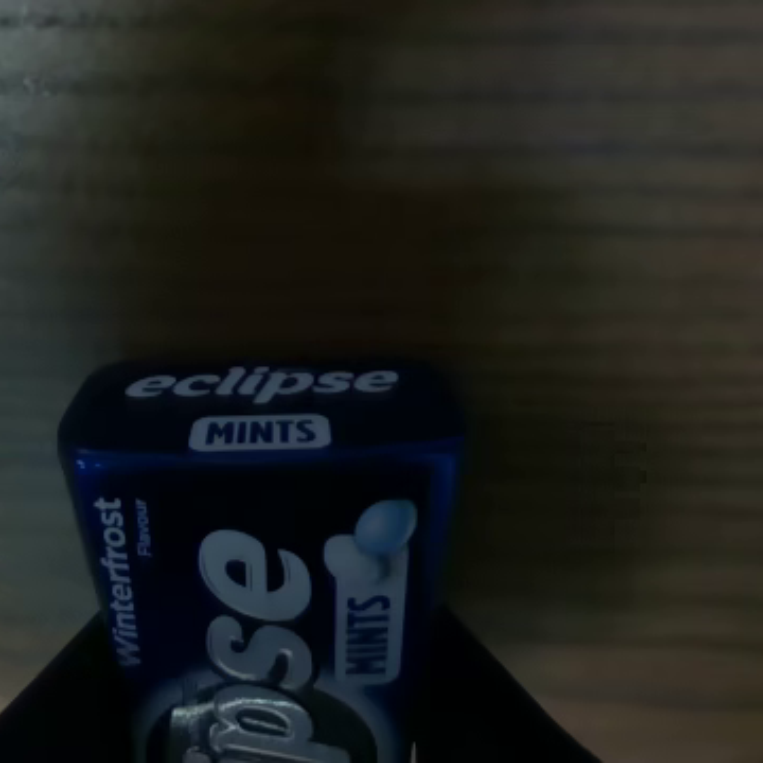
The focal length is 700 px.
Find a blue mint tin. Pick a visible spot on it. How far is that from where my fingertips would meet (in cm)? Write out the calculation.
Where the fingertips would meet: at (293, 601), depth ≈ 9.9 cm
Blue mint tin: at (261, 562), depth ≈ 6.3 cm
Forward = object depth - fingertip depth = 6.3 - 9.9 = -3.6 cm
Right of the fingertips ≈ -0.3 cm
Down from the fingertips ≈ -1.5 cm
Straight-line distance = √(forward² + right² + down²) = √((-3.6)² + (-0.3)² + (-1.5)²) = 3.9 cm
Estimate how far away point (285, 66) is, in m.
0.07
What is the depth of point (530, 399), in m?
0.09
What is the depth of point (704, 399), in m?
0.09
